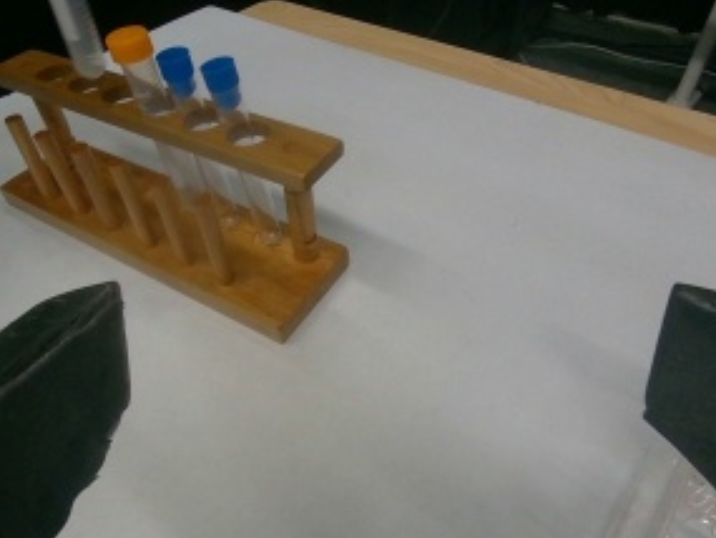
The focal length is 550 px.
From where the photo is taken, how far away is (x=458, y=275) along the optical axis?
317 millimetres

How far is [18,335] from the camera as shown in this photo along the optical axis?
2.63 inches

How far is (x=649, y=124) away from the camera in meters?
0.46

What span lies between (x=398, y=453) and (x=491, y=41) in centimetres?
165.8

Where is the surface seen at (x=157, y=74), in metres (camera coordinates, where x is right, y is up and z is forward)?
(-0.103, 0.100, 0.275)

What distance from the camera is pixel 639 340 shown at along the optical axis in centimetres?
28.3

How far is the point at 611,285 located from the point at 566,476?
12.2cm

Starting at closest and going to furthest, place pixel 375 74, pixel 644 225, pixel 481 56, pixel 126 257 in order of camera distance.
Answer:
pixel 126 257, pixel 644 225, pixel 375 74, pixel 481 56

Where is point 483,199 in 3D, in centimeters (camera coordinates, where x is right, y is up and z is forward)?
(8.2, 4.6, 36.5)

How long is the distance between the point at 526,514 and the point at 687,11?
2.17 meters

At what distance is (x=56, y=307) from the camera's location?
0.243 feet

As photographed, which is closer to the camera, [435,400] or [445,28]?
[435,400]

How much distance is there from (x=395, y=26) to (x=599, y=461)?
1.54m

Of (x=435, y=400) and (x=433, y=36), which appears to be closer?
(x=435, y=400)

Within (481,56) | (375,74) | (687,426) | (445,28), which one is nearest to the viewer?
(687,426)

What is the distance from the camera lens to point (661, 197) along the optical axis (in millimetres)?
363

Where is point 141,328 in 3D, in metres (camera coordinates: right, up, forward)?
(-0.119, -0.032, 0.293)

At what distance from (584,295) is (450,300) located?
73mm

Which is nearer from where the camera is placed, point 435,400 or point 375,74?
point 435,400

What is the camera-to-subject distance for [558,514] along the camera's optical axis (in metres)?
0.22

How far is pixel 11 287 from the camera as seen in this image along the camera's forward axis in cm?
31.5

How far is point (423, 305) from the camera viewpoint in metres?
0.30

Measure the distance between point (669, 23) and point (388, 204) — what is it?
204.4cm
